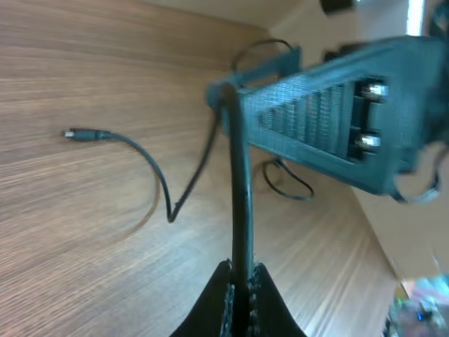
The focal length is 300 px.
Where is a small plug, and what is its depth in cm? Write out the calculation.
Pixel: (79, 135)
Opposite edges: (63, 134), (109, 134)
Size in the image = 109 - 63 = 46 px
Real size ≈ 5.1 cm
Depth = focal length × real size / size in the image = 300 × 5.1 / 46 = 33.3 cm
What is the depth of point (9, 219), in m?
0.272
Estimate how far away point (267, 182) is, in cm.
57.3
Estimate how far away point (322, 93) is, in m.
0.128
